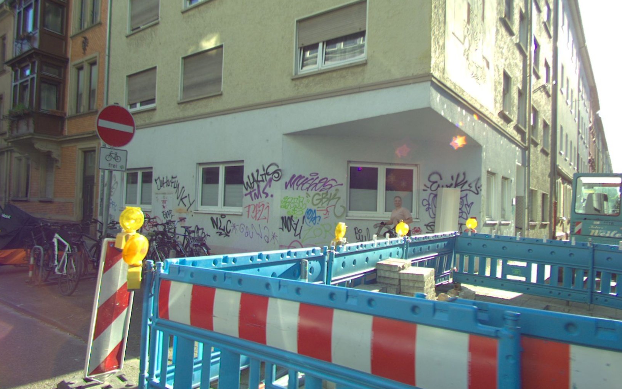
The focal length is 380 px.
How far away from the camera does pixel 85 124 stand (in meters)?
14.2

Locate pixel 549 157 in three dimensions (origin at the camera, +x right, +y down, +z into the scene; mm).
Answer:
(11236, -1699, 18836)

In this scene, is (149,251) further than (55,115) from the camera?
No

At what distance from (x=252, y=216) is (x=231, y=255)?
1.21m

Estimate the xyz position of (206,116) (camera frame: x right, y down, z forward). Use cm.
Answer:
(-290, -209, 1036)

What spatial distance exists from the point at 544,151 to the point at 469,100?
35.6 ft

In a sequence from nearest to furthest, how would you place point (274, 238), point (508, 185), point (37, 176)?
point (274, 238)
point (508, 185)
point (37, 176)

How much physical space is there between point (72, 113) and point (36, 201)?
4474 millimetres

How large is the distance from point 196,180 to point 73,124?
786 centimetres

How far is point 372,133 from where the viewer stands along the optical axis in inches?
356

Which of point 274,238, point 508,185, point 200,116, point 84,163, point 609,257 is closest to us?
point 609,257

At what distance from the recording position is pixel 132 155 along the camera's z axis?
12.3 metres

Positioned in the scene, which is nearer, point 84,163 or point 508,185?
point 508,185

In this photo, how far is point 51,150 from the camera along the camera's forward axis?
1486 cm

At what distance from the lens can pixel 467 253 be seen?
7.56 meters

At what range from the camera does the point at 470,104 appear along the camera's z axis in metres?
8.83

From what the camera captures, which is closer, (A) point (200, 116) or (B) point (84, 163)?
(A) point (200, 116)

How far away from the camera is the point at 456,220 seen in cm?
946

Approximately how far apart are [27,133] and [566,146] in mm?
28586

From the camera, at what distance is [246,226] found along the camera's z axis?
9.44 m

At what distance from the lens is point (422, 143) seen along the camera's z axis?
9604mm

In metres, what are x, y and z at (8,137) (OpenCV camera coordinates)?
(-15.24, -2.80, 18.15)

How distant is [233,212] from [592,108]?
49.5m
